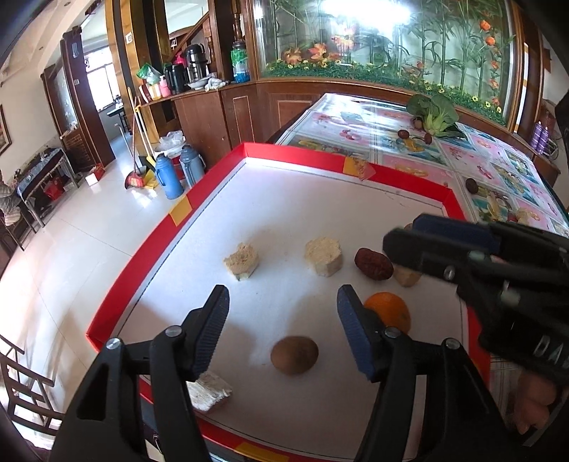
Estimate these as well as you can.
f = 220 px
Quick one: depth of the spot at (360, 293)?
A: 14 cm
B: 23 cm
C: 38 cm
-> A
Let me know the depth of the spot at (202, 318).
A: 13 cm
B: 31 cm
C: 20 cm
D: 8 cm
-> D
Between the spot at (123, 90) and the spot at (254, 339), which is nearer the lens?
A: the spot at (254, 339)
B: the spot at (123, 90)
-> A
